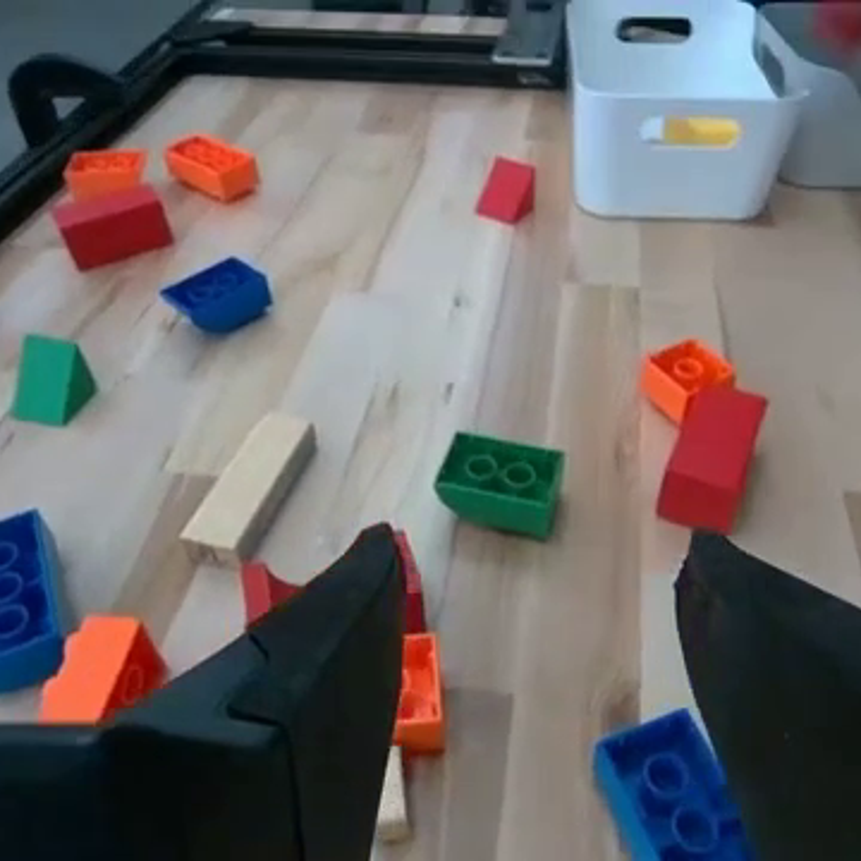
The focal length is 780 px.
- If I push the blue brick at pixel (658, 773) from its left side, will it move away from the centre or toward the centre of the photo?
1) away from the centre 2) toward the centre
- 1)
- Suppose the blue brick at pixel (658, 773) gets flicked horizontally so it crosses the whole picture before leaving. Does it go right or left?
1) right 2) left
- 2)
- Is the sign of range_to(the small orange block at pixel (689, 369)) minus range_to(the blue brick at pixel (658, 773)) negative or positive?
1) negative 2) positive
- 2)
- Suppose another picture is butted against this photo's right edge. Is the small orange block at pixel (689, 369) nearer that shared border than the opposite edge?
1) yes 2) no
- 1)
